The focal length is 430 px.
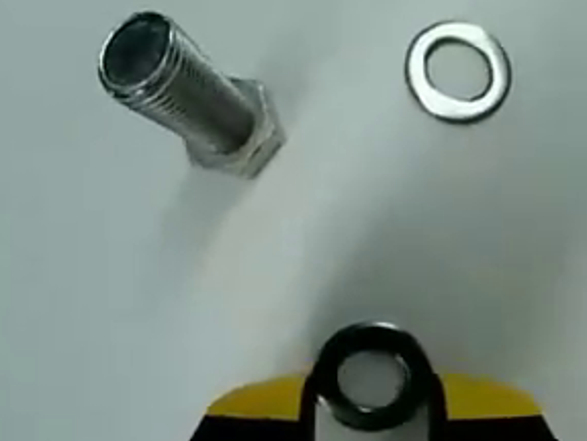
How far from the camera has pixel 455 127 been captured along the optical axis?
127 mm

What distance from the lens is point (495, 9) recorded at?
0.125 metres

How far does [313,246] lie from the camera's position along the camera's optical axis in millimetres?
133

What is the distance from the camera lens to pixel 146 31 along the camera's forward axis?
0.076 metres

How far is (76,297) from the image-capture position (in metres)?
0.149

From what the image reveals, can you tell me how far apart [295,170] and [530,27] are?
96mm

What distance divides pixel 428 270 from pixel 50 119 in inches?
6.10

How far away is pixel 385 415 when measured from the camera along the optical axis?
0.124 metres

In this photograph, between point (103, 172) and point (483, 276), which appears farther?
point (103, 172)

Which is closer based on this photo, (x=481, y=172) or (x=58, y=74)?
(x=481, y=172)

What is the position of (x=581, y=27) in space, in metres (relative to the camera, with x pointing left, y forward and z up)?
(-0.102, 0.119, 0.069)

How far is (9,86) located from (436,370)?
0.686 ft

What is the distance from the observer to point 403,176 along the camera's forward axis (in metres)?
0.129

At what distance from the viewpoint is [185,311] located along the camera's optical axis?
14.1cm

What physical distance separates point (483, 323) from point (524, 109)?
7.1cm

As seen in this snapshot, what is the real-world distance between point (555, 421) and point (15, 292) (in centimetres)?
21.3

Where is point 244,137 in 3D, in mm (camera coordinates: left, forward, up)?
(14, 123, 24)

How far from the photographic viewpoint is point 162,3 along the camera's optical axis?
14.8cm

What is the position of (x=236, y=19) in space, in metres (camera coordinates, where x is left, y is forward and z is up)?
(0.022, 0.142, 0.070)

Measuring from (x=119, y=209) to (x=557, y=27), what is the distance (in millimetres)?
169

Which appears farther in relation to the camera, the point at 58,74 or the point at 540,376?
the point at 58,74
